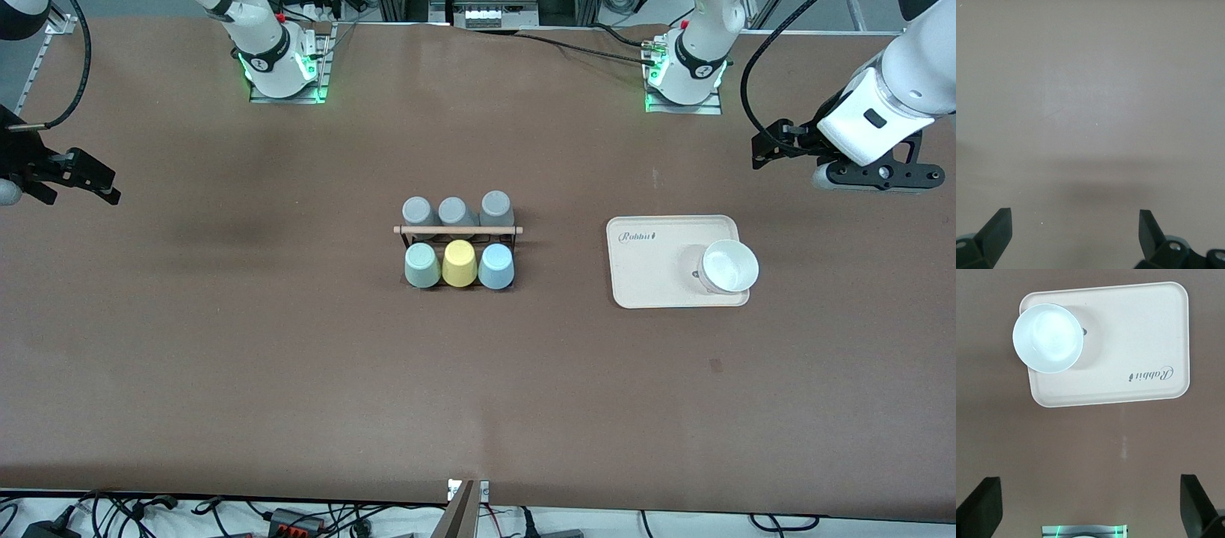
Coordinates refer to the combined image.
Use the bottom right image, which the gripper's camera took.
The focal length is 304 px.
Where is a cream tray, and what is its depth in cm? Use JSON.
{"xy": [1125, 340], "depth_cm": 57.1}
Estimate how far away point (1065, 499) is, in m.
0.656
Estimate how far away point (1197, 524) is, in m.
0.118
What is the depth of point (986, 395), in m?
0.597
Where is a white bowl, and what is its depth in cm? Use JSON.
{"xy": [1047, 339], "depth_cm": 55.3}
